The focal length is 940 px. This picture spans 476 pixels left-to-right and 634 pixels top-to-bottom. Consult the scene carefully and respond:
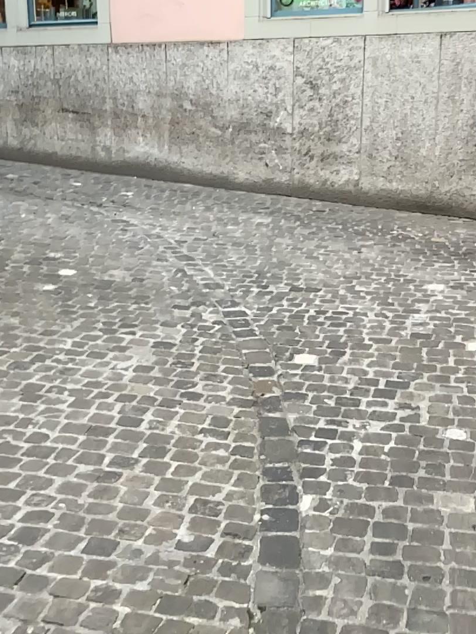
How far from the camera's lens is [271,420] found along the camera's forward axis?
11.4ft

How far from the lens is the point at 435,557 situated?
8.43 ft

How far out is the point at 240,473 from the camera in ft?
10.1

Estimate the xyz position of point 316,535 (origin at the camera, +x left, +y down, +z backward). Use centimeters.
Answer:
(-23, 64, -271)

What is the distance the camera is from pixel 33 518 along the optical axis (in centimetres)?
279

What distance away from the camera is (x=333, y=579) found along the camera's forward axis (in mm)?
2490

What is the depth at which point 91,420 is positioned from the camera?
3.46 metres

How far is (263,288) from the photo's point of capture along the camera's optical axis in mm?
4924

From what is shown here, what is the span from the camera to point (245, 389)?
3.75 meters

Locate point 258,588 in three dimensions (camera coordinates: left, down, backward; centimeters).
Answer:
(-5, 72, -246)

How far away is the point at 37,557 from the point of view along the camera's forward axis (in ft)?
8.49
